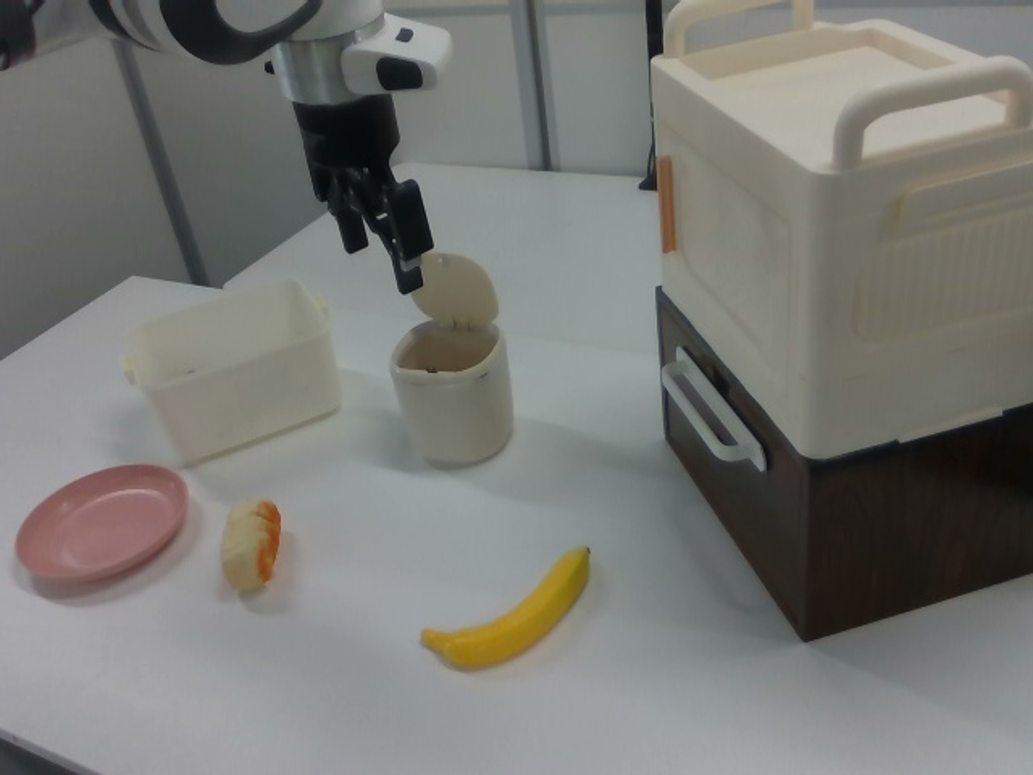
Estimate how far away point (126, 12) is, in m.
0.62
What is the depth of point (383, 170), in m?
0.76
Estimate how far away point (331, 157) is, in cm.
74.6
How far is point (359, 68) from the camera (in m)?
0.70
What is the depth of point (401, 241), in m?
0.76
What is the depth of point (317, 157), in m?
0.75
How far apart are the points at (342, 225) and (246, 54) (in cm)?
23.8
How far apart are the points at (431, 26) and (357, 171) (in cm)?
12.3
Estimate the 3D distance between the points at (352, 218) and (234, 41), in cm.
25.9
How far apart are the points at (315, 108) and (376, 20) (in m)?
0.08
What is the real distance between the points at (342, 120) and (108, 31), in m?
0.17
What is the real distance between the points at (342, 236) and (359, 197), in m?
0.09
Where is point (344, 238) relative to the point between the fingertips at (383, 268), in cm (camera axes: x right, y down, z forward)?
-3.6, -2.9, 1.3
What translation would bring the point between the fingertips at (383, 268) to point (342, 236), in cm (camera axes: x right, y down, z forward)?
-3.7, -3.0, 1.3
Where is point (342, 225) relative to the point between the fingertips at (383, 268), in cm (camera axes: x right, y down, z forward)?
-3.6, -3.9, 0.6
